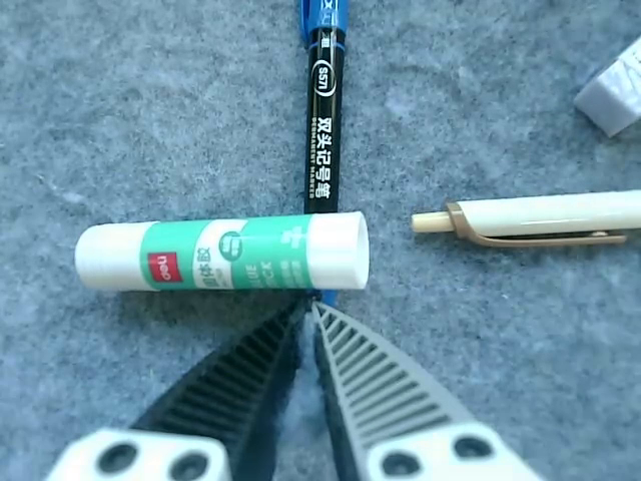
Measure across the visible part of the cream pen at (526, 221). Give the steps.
Physical span ≈ 1.4 cm
Edges: (525, 197), (528, 245)
Apparent span = √((528 − 525)² + (245 − 197)²) = 48 px
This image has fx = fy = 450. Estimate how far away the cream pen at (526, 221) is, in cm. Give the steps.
Distance from the camera = focal length × physical span / apparent span = 450 × 1.4 / 48 = 13.1 cm
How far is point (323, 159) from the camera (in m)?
0.135
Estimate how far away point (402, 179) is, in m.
0.139
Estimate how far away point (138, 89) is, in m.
0.151
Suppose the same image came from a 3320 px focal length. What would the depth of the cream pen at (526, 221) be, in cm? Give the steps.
Distance from the camera = focal length × physical span / apparent span = 3320 × 1.4 / 48 = 96.8 cm
